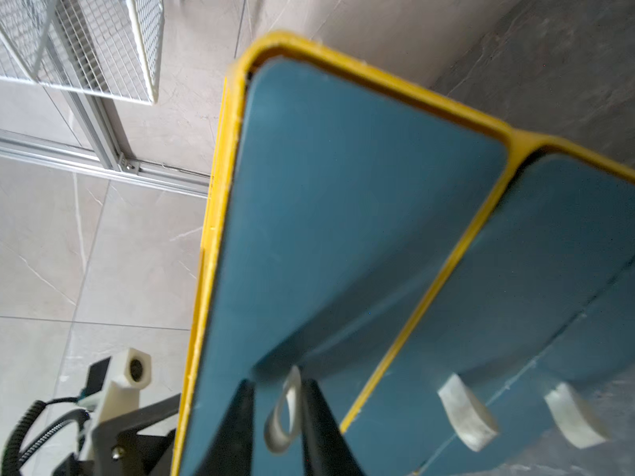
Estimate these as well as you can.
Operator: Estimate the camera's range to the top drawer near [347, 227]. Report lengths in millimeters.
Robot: Depth: 69 mm.
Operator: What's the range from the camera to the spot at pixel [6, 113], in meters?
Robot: Roughly 0.358 m.
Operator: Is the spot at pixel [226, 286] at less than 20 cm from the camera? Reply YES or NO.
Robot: YES
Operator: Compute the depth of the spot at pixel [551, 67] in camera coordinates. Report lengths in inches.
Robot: 8.7 in, roughly.
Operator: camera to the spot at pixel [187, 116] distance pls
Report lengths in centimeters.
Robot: Maybe 38.1 cm.
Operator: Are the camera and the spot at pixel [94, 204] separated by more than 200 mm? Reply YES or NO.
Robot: YES
